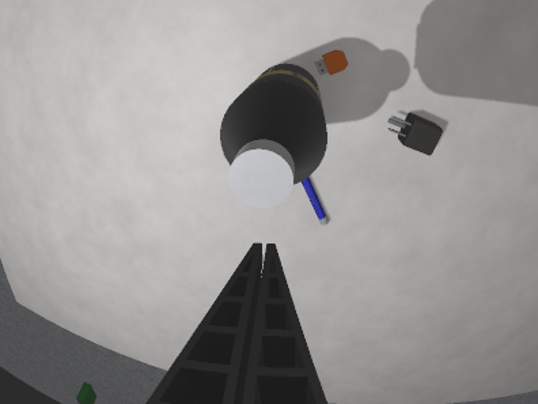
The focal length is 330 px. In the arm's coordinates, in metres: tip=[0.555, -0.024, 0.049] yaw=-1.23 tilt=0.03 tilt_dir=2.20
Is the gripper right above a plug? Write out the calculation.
Plug: at (332, 63)
Where the gripper would land: (274, 196)
Error right in the picture ≈ 0.037 m
Error up in the picture ≈ 0.044 m
Picture right, in the arm's axes = (cos(yaw), sin(yaw)) = (cos(-1.23), sin(-1.23)) = (0.334, -0.942)
Picture up, in the arm's axes = (-sin(yaw), cos(yaw)) = (0.942, 0.334)
Move = error right * picture right + error up * picture up = 0.037 * (0.334, -0.942) + 0.044 * (0.942, 0.334) = (0.054, -0.020) m
New position = tip + move = (0.555, -0.024) + (0.054, -0.020) = (0.609, -0.044) m
Distance to move = sqrt(0.054^2 + (-0.020)^2) = 0.058 m
Lined up (within 0.02 m)? 0.058 >= 0.02, so no
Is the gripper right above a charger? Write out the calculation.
Charger: at (417, 132)
Where the gripper would land: (274, 196)
Error right in the picture ≈ 0.123 m
Error up in the picture ≈ -0.015 m (measured in the arm's xy plane; from this camera angle, the point appears above the landing spot)
Picture right, in the arm's axes = (cos(yaw), sin(yaw)) = (cos(-1.23), sin(-1.23)) = (0.334, -0.942)
Picture up, in the arm's axes = (-sin(yaw), cos(yaw)) = (0.942, 0.334)
Move = error right * picture right + error up * picture up = 0.123 * (0.334, -0.942) + (-0.015) * (0.942, 0.334) = (0.027, -0.121) m
New position = tip + move = (0.555, -0.024) + (0.027, -0.121) = (0.582, -0.145) m
Distance to move = sqrt(0.027^2 + (-0.121)^2) = 0.124 m
Lined up (within 0.02 m)? 0.124 >= 0.02, so no
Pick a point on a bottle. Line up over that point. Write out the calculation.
Bottle: at (279, 123)
Where the gripper would land: (274, 196)
Error right in the picture ≈ 0.000 m
Error up in the picture ≈ 0.027 m
Picture right, in the arm's axes = (cos(yaw), sin(yaw)) = (cos(-1.23), sin(-1.23)) = (0.334, -0.942)
Picture up, in the arm's axes = (-sin(yaw), cos(yaw)) = (0.942, 0.334)
Move = error right * picture right + error up * picture up = 0.000 * (0.334, -0.942) + 0.027 * (0.942, 0.334) = (0.025, 0.009) m
New position = tip + move = (0.555, -0.024) + (0.025, 0.009) = (0.580, -0.015) m
Distance to move = sqrt(0.025^2 + 0.009^2) = 0.027 m
Already lined up (within 0.02 m)? 0.027 >= 0.02, so no
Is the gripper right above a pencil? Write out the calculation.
Pencil: at (315, 202)
Where the gripper would land: (274, 196)
Error right in the picture ≈ 0.028 m
Error up in the picture ≈ -0.104 m
Picture right, in the arm's axes = (cos(yaw), sin(yaw)) = (cos(-1.23), sin(-1.23)) = (0.334, -0.942)
Picture up, in the arm's axes = (-sin(yaw), cos(yaw)) = (0.942, 0.334)
Move = error right * picture right + error up * picture up = 0.028 * (0.334, -0.942) + (-0.104) * (0.942, 0.334) = (-0.089, -0.061) m
New position = tip + move = (0.555, -0.024) + (-0.089, -0.061) = (0.466, -0.085) m
Distance to move = sqrt((-0.089)^2 + (-0.061)^2) = 0.108 m
Lined up (within 0.02 m)? 0.108 >= 0.02, so no
